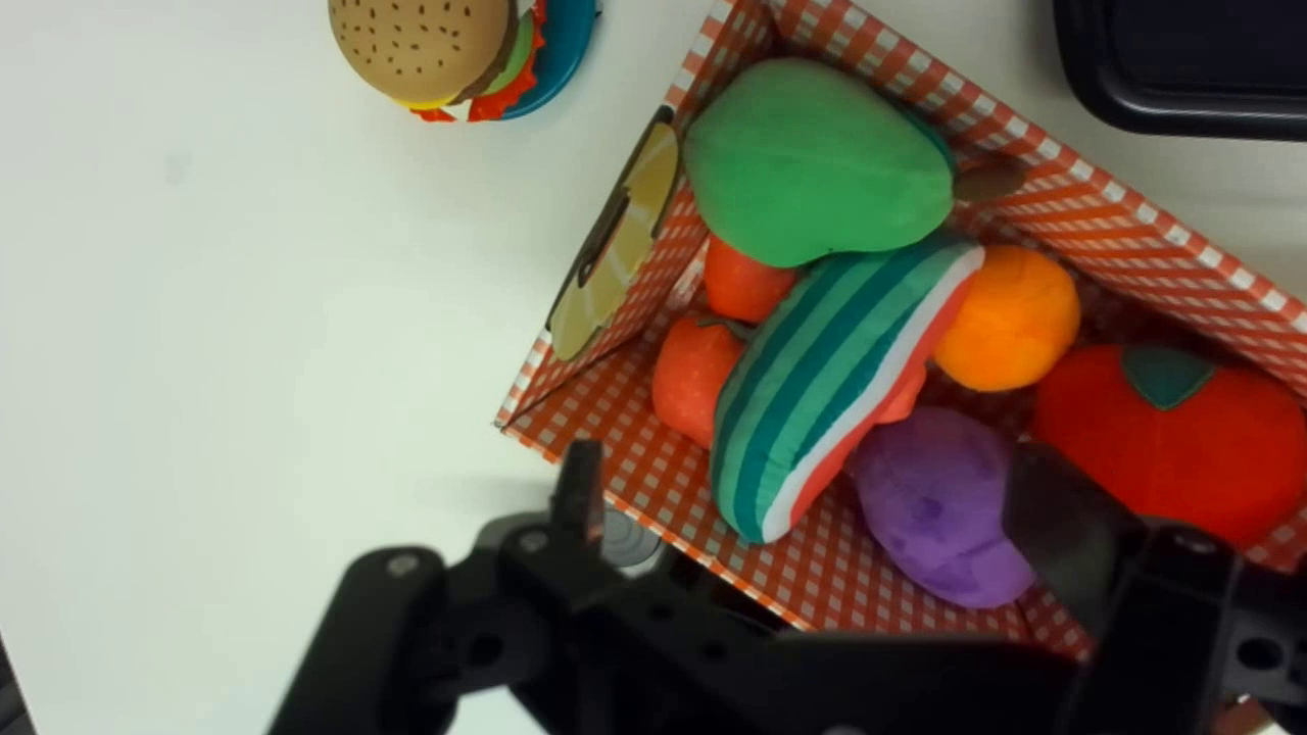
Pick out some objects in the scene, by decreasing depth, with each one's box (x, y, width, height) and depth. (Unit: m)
1. orange plush fruit: [651, 314, 93, 135]; 0.293 m
2. orange plush fruit: [704, 235, 93, 89]; 0.283 m
3. toy hamburger: [329, 0, 217, 121]; 0.270 m
4. orange plush fruit: [933, 245, 147, 147]; 0.269 m
5. black tray: [1053, 0, 254, 141]; 0.259 m
6. red checkered box: [496, 0, 811, 653]; 0.243 m
7. red plush tomato: [1031, 345, 276, 203]; 0.234 m
8. green plush pear: [684, 58, 269, 209]; 0.216 m

